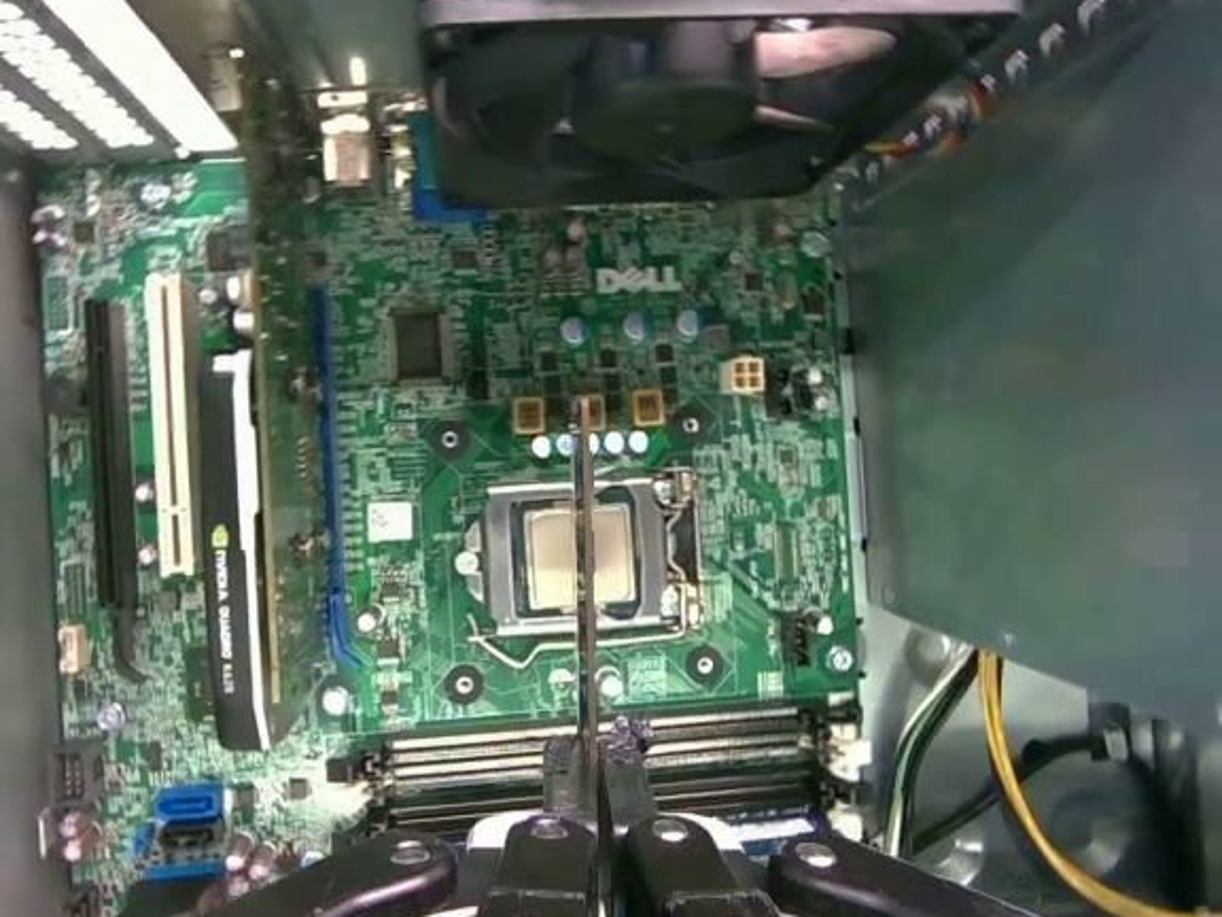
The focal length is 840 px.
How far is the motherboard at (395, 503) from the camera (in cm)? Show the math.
Real size ≈ 24.4 cm
Endpoints: (52, 507), (848, 499)
Size in pixels = sqrt((848 - 52)^2 + (507 - 499)^2) = 796 px
Distance = focal length * real size / size in pixels = 840 * 24.4 / 796 = 25.7 cm
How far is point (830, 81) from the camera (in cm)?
17.6
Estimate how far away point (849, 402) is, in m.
0.275
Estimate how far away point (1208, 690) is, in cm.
14.6
